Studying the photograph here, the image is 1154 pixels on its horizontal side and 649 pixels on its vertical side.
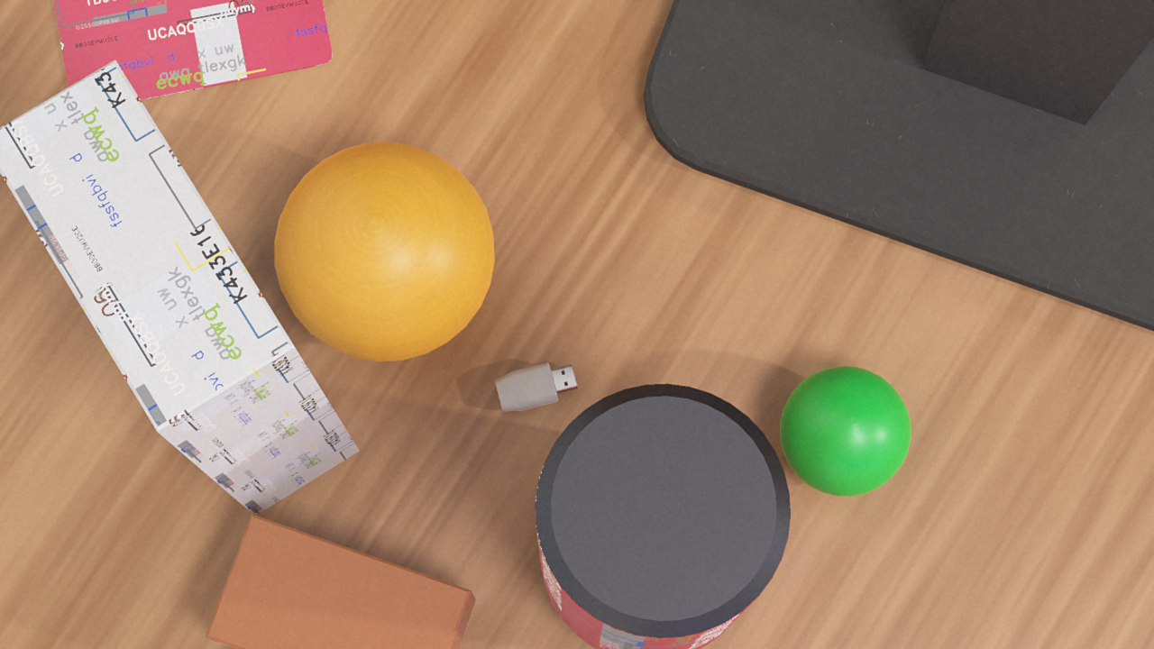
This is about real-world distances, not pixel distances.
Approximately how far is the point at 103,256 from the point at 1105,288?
323 millimetres

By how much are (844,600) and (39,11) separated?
1.057 ft

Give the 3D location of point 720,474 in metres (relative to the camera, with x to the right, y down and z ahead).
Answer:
(0.037, 0.039, 0.567)

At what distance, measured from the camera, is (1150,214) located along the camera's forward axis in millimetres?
697

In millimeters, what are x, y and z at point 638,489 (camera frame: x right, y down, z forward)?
(16, 43, 566)

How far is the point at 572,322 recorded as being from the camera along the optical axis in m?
0.700

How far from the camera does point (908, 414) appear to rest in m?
0.670

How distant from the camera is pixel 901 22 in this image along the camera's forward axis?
2.329 feet

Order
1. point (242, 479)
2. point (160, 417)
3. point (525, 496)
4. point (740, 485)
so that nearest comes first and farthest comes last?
point (160, 417) → point (740, 485) → point (242, 479) → point (525, 496)

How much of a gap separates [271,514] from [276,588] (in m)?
0.044

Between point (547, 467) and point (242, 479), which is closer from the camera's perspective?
point (547, 467)

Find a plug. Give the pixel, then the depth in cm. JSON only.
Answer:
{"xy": [534, 387], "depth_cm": 68.7}

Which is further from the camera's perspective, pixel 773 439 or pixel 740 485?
pixel 773 439

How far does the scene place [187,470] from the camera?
68.9 cm

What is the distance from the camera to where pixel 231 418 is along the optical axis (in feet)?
1.818

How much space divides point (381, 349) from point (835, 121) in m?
0.165

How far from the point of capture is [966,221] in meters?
0.696

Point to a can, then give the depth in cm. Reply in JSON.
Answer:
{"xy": [659, 518], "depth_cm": 56.4}

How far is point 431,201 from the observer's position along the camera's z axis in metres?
0.644
